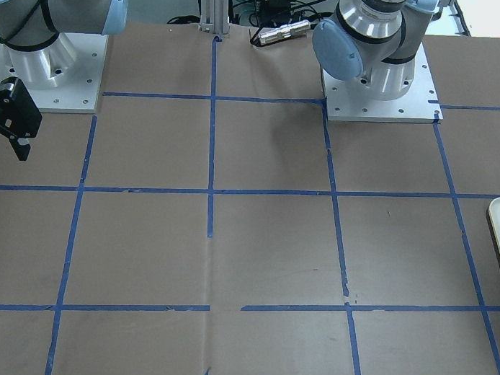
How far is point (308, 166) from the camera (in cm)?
101.0
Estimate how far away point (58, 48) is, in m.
1.03
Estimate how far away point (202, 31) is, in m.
1.18
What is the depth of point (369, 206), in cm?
97.1
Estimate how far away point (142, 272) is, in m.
0.88
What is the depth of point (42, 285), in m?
0.86
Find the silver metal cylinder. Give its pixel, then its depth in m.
(266, 37), 1.167 m
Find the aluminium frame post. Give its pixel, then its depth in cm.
(214, 18), 115.8 cm
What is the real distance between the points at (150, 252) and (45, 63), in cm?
47.0
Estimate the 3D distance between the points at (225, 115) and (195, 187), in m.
0.19
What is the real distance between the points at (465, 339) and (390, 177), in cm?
34.4
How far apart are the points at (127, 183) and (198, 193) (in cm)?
14.0
